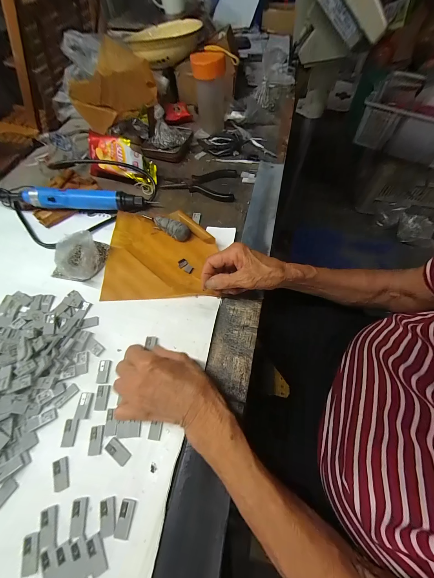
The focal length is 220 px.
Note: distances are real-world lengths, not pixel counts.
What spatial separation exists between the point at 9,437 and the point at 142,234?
0.323 metres

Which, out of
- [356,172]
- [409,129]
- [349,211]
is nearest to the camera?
[409,129]

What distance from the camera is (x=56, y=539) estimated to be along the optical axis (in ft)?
0.691

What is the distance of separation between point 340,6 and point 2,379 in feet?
2.616

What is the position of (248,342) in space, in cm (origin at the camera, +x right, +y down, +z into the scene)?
(4.3, 7.4, 30.0)

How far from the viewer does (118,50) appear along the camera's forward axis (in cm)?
57.7

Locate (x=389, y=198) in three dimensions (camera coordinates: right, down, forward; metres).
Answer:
(0.972, -0.510, 1.241)

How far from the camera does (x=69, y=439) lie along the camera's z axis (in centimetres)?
25.0

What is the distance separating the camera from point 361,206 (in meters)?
1.324

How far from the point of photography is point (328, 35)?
445 millimetres

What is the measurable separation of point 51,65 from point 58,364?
1.348 m

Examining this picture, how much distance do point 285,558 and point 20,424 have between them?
0.974 feet

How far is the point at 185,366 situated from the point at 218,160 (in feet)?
1.586

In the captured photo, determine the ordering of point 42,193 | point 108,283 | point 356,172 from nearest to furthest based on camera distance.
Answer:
point 108,283 < point 42,193 < point 356,172

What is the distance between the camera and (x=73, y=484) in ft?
0.760

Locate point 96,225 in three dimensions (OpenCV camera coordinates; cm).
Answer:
(-23.1, -12.1, 42.2)

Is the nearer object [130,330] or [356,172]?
[130,330]

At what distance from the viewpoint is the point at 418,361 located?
215 millimetres

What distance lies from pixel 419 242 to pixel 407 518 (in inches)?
57.99

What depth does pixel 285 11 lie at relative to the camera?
1.167m

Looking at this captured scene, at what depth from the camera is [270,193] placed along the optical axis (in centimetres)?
44.2

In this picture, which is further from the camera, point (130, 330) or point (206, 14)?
point (206, 14)

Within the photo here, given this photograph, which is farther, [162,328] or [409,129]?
[409,129]
